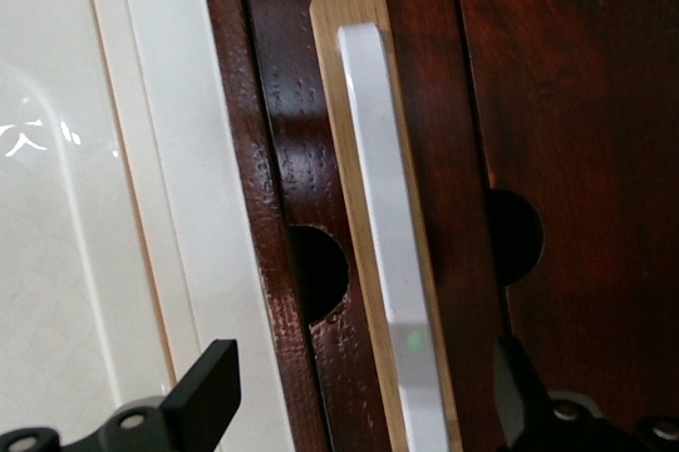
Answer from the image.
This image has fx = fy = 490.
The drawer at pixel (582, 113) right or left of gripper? right
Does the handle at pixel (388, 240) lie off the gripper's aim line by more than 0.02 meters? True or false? true
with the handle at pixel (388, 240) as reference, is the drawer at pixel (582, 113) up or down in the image up
